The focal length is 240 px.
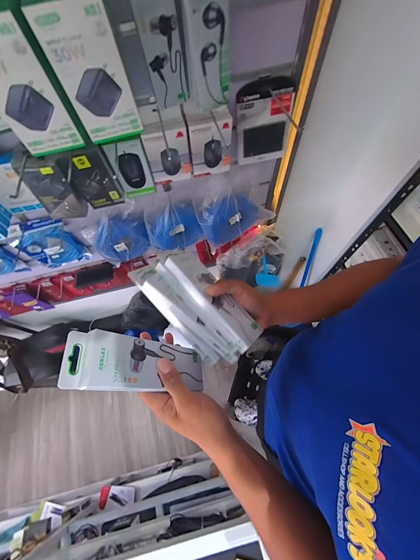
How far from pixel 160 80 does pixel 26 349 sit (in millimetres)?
1449

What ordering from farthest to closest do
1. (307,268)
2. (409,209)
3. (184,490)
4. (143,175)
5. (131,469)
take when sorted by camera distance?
1. (131,469)
2. (307,268)
3. (184,490)
4. (409,209)
5. (143,175)

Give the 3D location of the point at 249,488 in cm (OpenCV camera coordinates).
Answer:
(4.9, 25.7, 29.6)

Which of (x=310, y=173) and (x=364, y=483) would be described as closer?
(x=364, y=483)

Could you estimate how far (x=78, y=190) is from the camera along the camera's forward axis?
532 millimetres

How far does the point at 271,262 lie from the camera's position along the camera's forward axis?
1156mm

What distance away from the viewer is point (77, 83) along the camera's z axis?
33.5cm

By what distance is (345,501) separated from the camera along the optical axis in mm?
181

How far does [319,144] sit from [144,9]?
25.07 inches

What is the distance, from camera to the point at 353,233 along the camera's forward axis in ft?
3.96

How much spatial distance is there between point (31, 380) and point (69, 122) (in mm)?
1419

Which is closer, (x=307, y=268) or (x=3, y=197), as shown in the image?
(x=3, y=197)

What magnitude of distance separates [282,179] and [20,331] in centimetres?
142.9

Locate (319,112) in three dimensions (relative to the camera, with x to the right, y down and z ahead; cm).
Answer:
(29.1, -44.5, 63.8)

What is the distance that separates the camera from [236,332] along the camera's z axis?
0.34 metres

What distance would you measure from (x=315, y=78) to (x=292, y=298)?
491 millimetres

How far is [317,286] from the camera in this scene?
0.43 m

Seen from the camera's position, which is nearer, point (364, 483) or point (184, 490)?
point (364, 483)

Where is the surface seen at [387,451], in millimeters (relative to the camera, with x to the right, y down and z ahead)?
(125, 122, 171)

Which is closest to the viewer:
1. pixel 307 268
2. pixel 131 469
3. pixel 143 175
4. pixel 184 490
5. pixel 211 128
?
pixel 211 128

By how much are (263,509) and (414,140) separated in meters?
0.96

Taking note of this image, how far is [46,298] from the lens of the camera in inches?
39.49

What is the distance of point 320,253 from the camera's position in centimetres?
133.4
